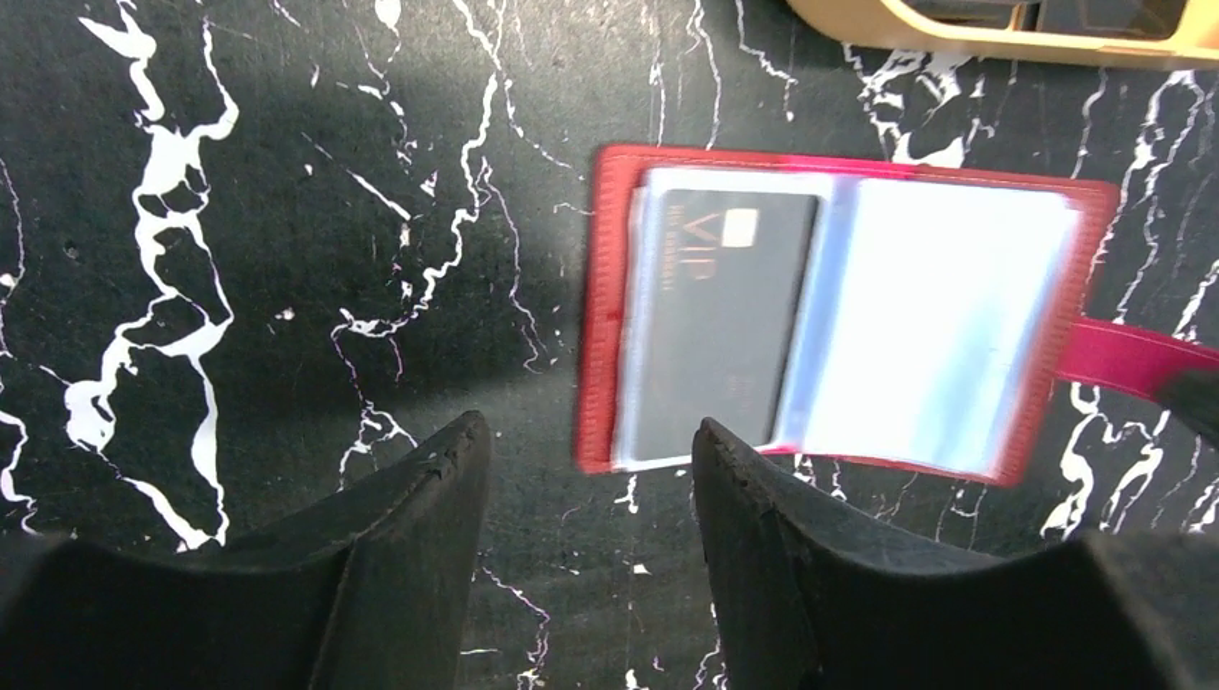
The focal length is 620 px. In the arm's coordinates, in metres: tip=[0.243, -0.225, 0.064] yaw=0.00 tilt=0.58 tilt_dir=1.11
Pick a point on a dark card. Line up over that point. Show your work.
Dark card: at (725, 269)
Spot straight below the gripper: (548, 356)
Gap right in the picture ≈ 0.050 m
Gap up in the picture ≈ 0.027 m
Picture right, in the arm's axes = (cos(yaw), sin(yaw)) = (cos(0.00), sin(0.00)) = (1.000, 0.000)
Picture up, in the arm's axes = (-sin(yaw), cos(yaw)) = (0.000, 1.000)
Move = gap right × picture right + gap up × picture up = 0.050 × (1.000, 0.000) + 0.027 × (0.000, 1.000) = (0.050, 0.027) m
Target = tip + move = (0.243, -0.225) + (0.050, 0.027) = (0.293, -0.198) m
Length of the move = √(0.050² + 0.027²) = 0.057 m
Already lined up (within 0.02 m)? 0.057 ≥ 0.02, so no
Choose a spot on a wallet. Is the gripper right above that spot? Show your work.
Wallet: at (835, 298)
Spot straight below the gripper: (548, 356)
Gap right in the picture ≈ 0.090 m
Gap up in the picture ≈ 0.015 m
Picture right, in the arm's axes = (cos(yaw), sin(yaw)) = (cos(0.00), sin(0.00)) = (1.000, 0.000)
Picture up, in the arm's axes = (-sin(yaw), cos(yaw)) = (0.000, 1.000)
Move = gap right × picture right + gap up × picture up = 0.090 × (1.000, 0.000) + 0.015 × (0.000, 1.000) = (0.090, 0.015) m
Target = tip + move = (0.243, -0.225) + (0.090, 0.015) = (0.333, -0.210) m
Length of the move = √(0.090² + 0.015²) = 0.091 m
Lined up (within 0.02 m)? 0.091 ≥ 0.02, so no
